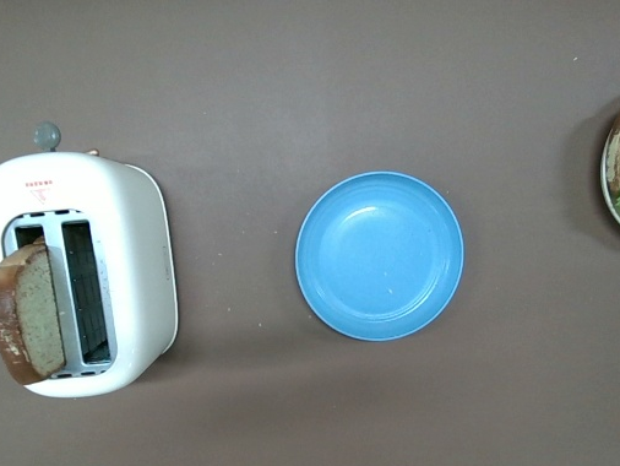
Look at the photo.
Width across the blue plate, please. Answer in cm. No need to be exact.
About 20 cm across.
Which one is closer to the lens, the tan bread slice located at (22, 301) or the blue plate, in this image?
The tan bread slice sits closer.
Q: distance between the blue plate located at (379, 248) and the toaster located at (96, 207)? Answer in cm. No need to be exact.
About 32 cm apart.
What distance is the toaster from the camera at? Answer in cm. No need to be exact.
Depth: 41 cm.
